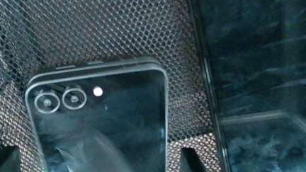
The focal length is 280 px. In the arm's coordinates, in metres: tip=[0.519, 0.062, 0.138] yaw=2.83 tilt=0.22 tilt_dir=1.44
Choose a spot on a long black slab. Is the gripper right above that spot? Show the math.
Long black slab: at (268, 61)
Going straight down, the gripper lands at: (102, 150)
Gap right in the picture: about 0.094 m
Gap up in the picture: about 0.055 m
Picture right, in the arm's axes = (cos(yaw), sin(yaw)) = (cos(2.83), sin(2.83)) = (-0.952, 0.307)
Picture up, in the arm's axes = (-sin(yaw), cos(yaw)) = (-0.307, -0.952)
Move = gap right * picture right + gap up * picture up = 0.094 * (-0.952, 0.307) + 0.055 * (-0.307, -0.952) = (-0.106, -0.024) m
New position = tip + move = (0.519, 0.062) + (-0.106, -0.024) = (0.413, 0.038) m
Distance to move = sqrt((-0.106)^2 + (-0.024)^2) = 0.109 m
Lined up (within 0.02 m)? 0.109 >= 0.02, so no
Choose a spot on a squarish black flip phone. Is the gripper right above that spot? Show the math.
Squarish black flip phone: at (97, 128)
Going straight down, the gripper lands at: (102, 150)
Gap right in the picture: about -0.002 m
Gap up in the picture: about 0.017 m
Picture right, in the arm's axes = (cos(yaw), sin(yaw)) = (cos(2.83), sin(2.83)) = (-0.952, 0.307)
Picture up, in the arm's axes = (-sin(yaw), cos(yaw)) = (-0.307, -0.952)
Move = gap right * picture right + gap up * picture up = -0.002 * (-0.952, 0.307) + 0.017 * (-0.307, -0.952) = (-0.003, -0.017) m
New position = tip + move = (0.519, 0.062) + (-0.003, -0.017) = (0.516, 0.045) m
Distance to move = sqrt((-0.003)^2 + (-0.017)^2) = 0.017 m
Lined up (within 0.02 m)? 0.017 < 0.02, so yes
